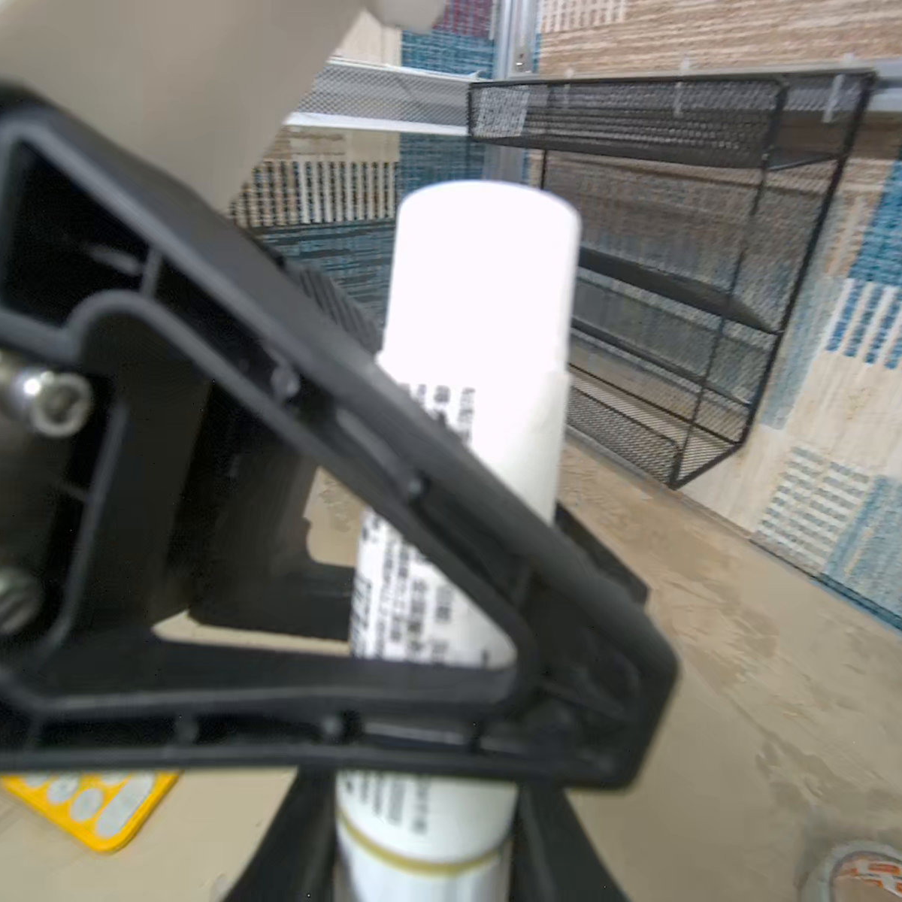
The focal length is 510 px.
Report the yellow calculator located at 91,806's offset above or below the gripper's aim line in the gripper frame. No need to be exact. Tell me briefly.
The gripper should go 22 cm down.
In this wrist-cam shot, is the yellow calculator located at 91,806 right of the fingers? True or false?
False
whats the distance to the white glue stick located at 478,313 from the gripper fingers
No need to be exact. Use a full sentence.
From the fingertips, the distance to the white glue stick located at 478,313 comes to 7 cm.
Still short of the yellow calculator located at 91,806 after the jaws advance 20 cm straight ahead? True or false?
False
